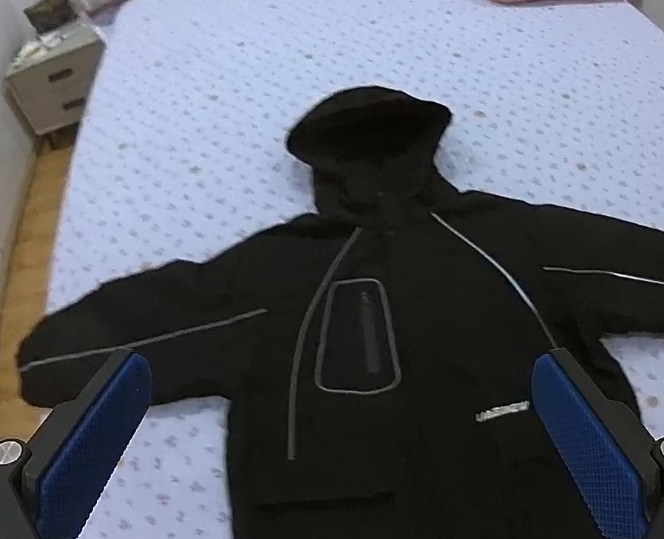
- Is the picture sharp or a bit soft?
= A bit soft and grainy
- camera to pixel x=387, y=494 longer than camera to the nightstand at pixel x=56, y=77? (yes/no)
= No.
- the bed at pixel x=503, y=69 or pixel x=231, y=35 nearer to camera
= bed at pixel x=503, y=69
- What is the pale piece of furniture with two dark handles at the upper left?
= A nightstand with drawers
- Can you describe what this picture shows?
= A black hooded jacket with light piping is spread out on a bed with a pale patterned sheet, with blue-padded gripper fingers at the lower left and right and a small nightstand at the upper left.
